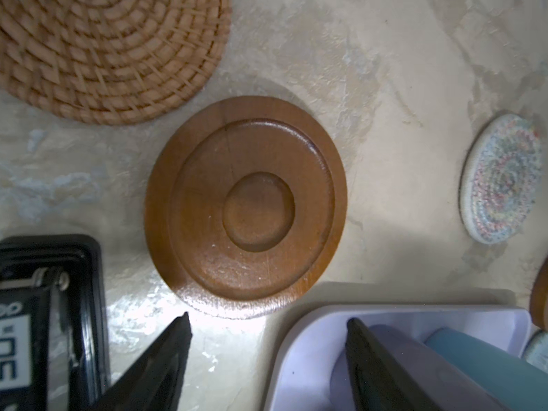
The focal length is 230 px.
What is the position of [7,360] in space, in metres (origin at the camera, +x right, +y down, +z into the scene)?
(-0.080, 0.043, 0.068)

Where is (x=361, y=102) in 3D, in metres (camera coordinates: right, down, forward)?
(0.053, -0.059, 0.143)

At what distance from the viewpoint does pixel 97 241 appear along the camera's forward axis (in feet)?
0.343

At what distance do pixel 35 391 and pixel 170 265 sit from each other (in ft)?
0.174

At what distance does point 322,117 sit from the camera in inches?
5.30

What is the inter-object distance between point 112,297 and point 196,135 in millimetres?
84

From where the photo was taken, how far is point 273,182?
125mm

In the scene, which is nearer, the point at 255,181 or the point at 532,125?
the point at 255,181

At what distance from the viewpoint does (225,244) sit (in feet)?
0.396

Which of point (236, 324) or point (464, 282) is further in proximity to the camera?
point (464, 282)

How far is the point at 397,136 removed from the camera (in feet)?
0.523

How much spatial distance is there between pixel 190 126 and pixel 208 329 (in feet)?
0.345

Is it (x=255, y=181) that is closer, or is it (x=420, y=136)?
(x=255, y=181)

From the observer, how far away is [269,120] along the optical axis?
0.371ft

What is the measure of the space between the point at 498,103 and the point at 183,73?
0.799 feet

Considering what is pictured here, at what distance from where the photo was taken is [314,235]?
0.139m

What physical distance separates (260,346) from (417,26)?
0.215 metres

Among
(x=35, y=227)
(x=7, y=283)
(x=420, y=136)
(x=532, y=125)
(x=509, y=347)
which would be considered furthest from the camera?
(x=509, y=347)

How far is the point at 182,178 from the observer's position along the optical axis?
104 millimetres

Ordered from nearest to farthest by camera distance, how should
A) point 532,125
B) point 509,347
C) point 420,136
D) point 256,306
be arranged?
point 256,306 < point 420,136 < point 532,125 < point 509,347

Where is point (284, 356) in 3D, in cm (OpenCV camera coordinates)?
(0.6, 8.6, 14.4)

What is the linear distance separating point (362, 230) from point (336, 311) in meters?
0.053

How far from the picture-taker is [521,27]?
0.188 m
